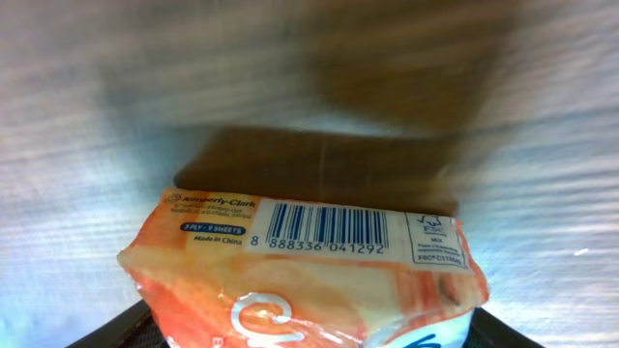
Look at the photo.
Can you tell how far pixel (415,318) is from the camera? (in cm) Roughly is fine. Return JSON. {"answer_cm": 6}
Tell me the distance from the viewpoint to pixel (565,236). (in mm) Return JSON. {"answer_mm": 79}
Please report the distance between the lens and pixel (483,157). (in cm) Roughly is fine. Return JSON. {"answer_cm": 7}
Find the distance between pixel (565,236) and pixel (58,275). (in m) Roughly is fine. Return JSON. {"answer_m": 0.20}
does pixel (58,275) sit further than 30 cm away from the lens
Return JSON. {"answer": false}
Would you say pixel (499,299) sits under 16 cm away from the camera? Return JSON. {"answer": true}
